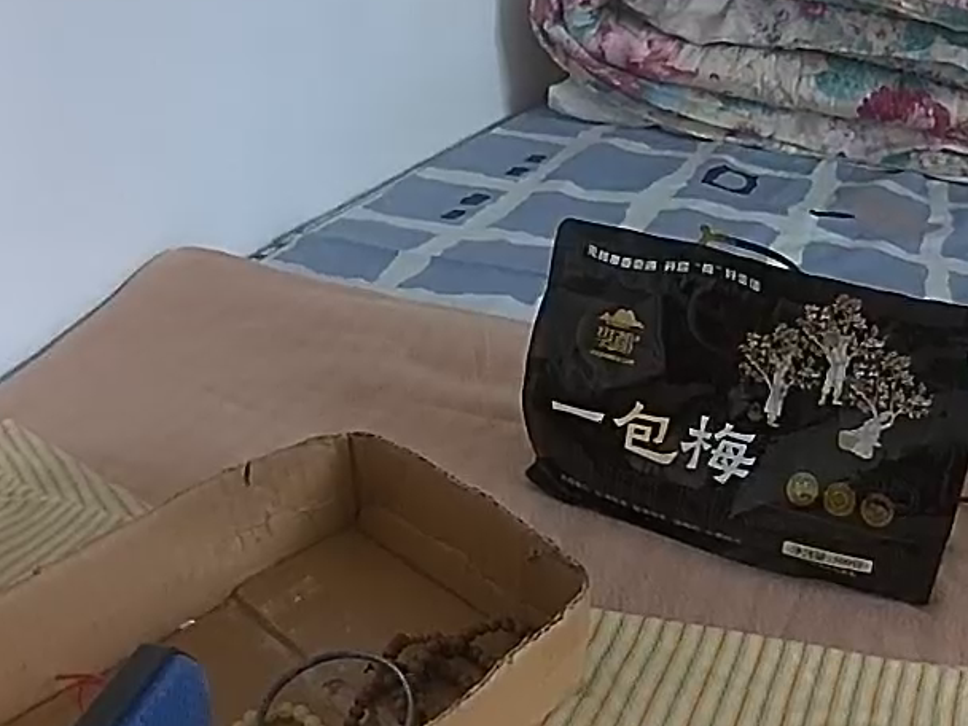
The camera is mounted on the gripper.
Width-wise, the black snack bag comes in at 15 cm.
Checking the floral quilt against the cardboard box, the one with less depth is the cardboard box.
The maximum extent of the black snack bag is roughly 23 cm.
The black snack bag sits 48 cm from the camera.
